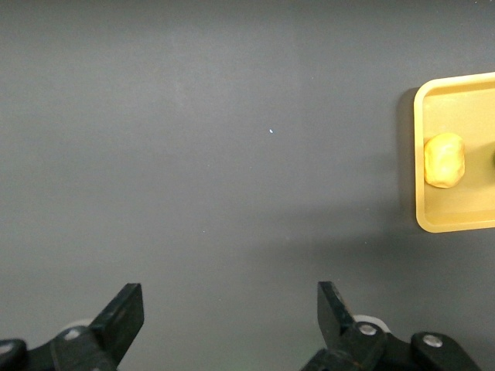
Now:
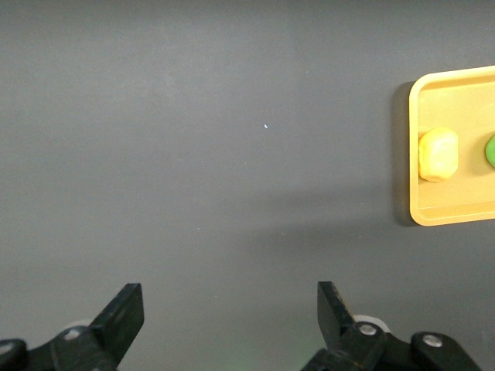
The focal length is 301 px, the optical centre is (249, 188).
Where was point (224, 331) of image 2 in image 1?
[228, 335]
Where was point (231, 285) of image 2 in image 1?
[236, 288]
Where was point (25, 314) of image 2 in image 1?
[36, 312]
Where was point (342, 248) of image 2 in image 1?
[347, 253]
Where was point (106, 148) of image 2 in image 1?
[117, 151]
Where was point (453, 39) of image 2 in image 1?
[458, 46]
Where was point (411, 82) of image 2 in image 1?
[416, 88]
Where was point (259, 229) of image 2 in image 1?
[264, 233]
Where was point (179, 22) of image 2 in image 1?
[189, 31]
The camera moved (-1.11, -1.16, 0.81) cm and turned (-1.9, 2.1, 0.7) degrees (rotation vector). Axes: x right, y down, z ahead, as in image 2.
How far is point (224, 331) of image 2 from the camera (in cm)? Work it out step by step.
Same point in image 1: (228, 335)
Lens distortion: small
Corrected for the turn = (228, 335) rotated by (1.9, -2.1, -0.7) degrees = (219, 324)
Disparity in y = 324 - 331 = -7 px, too small to triangulate
Depth ~ 60.9 cm
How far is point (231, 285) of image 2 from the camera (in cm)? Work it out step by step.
Same point in image 1: (236, 288)
Lens distortion: small
Corrected for the turn = (236, 288) rotated by (1.9, -2.1, -0.7) degrees = (226, 277)
Disparity in y = 277 - 285 = -8 px, too small to triangulate
Depth ~ 58.8 cm
